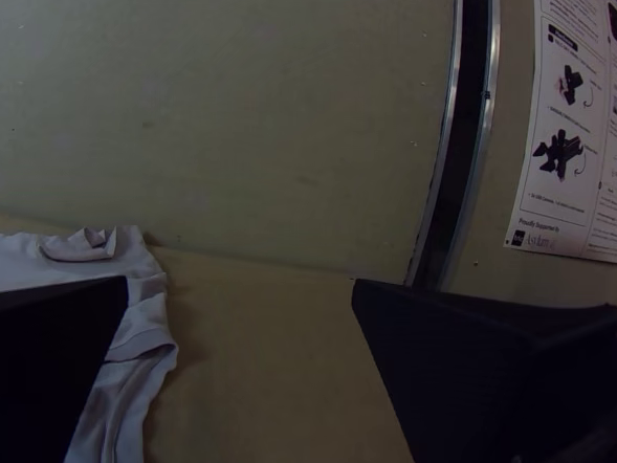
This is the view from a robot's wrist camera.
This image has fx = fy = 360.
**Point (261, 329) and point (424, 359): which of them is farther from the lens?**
point (261, 329)

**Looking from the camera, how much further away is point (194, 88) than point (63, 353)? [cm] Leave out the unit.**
43.0

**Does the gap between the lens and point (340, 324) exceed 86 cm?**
No.

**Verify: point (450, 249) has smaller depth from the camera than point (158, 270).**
No.

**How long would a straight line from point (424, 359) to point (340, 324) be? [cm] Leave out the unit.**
36.8

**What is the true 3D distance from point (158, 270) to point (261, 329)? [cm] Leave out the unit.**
15.8

